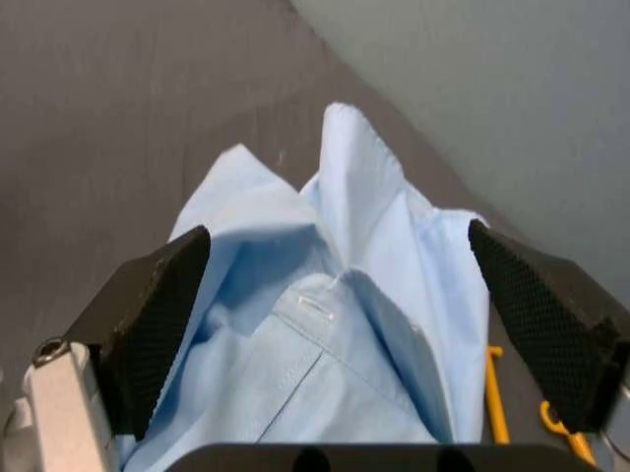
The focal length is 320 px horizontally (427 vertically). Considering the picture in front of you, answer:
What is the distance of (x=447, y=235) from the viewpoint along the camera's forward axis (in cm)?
29.7

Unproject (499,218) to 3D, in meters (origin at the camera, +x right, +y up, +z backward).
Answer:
(0.275, 0.020, -0.466)

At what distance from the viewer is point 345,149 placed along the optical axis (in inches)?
11.55

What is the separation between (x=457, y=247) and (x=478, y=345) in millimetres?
67

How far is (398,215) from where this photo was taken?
31.9 centimetres

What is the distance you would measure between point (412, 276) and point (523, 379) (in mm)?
130

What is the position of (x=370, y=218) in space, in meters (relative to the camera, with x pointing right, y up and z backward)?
(0.057, 0.013, -0.310)

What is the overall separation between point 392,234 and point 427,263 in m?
0.039

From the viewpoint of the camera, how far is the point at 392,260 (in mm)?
298

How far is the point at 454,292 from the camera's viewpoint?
28.2cm

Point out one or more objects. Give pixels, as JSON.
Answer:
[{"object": "hanger", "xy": [494, 394]}, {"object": "collar", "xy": [340, 284]}]

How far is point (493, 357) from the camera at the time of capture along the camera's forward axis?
30.2cm

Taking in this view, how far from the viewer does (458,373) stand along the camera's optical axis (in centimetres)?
25.8

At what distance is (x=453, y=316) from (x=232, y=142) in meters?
0.297

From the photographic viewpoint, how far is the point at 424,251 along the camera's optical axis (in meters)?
0.310
